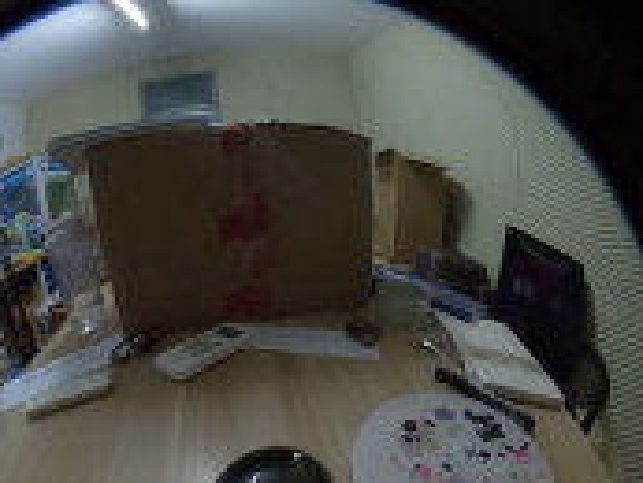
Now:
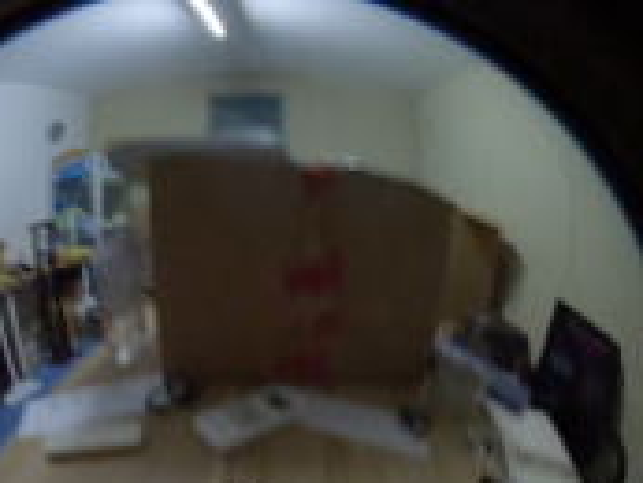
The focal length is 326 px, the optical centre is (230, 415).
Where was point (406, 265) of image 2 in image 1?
[331, 197]
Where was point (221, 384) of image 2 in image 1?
[177, 331]
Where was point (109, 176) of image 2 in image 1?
[51, 176]
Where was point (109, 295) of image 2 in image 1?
[65, 274]
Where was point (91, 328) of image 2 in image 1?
[54, 324]
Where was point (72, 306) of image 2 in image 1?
[34, 308]
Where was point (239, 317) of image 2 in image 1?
[183, 266]
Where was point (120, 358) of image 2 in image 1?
[84, 330]
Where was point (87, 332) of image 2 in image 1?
[51, 329]
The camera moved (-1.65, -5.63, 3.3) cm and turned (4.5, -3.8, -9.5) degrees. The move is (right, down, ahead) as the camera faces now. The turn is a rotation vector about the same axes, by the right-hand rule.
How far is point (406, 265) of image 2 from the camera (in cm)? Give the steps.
Match in image 1: (331, 197)
Lens distortion: too large to triangulate
Depth by eye ≈ 35.7 cm
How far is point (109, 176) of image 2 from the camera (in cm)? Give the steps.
Match in image 1: (51, 176)
Lens distortion: too large to triangulate
Depth by eye ≈ 250.0 cm
